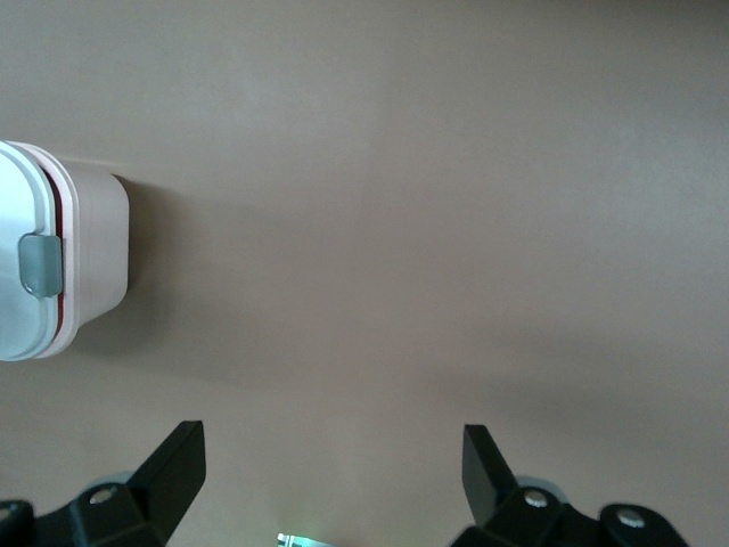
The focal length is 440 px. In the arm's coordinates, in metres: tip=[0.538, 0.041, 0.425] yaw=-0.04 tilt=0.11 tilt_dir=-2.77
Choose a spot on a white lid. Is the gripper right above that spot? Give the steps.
White lid: pixel (31, 276)
Spot straight below the gripper: (389, 268)
Gap right in the picture ~ -0.348 m
Gap up in the picture ~ 0.020 m
Picture right, in the arm's axes = (cos(yaw), sin(yaw)) = (cos(-0.04), sin(-0.04)) = (0.999, -0.040)
Picture up, in the arm's axes = (-sin(yaw), cos(yaw)) = (0.040, 0.999)
Move = gap right * picture right + gap up * picture up = -0.348 * (0.999, -0.040) + 0.020 * (0.040, 0.999) = (-0.347, 0.034) m
Goal = tip + move = (0.538, 0.041) + (-0.347, 0.034) = (0.191, 0.075) m
Distance to move = sqrt((-0.347)**2 + 0.034**2) = 0.349 m
Lined up (within 0.02 m)? 0.349 >= 0.02, so no
